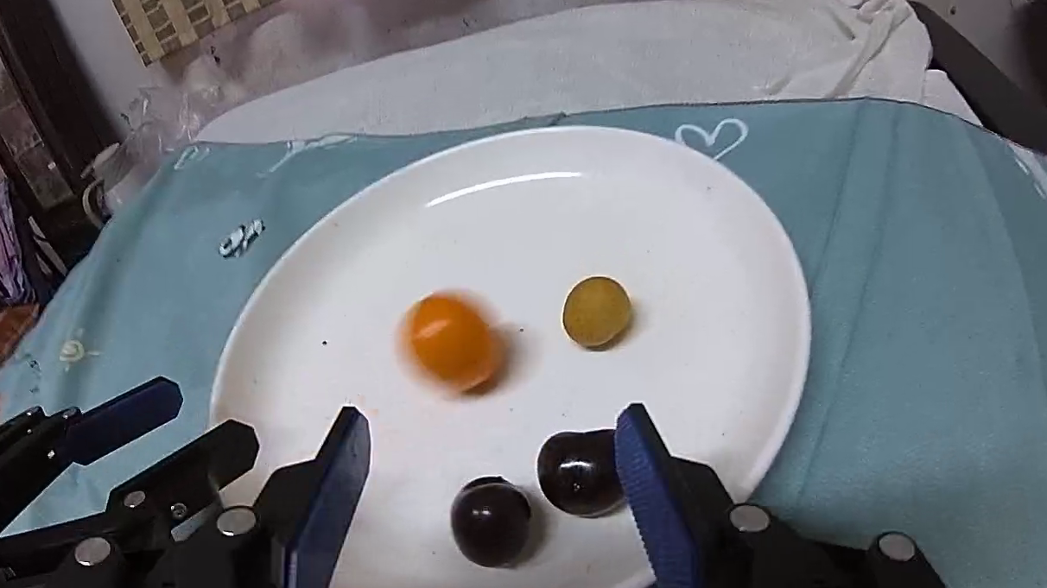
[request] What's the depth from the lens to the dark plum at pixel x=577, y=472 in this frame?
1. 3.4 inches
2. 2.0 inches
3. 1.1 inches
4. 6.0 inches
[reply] 4
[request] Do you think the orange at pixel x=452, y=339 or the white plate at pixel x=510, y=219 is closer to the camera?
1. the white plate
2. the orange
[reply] 2
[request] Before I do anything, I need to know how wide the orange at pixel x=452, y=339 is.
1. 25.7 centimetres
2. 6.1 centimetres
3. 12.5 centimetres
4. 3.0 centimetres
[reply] 4
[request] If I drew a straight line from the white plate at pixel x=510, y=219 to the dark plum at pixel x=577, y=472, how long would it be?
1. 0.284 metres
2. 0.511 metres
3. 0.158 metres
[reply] 3
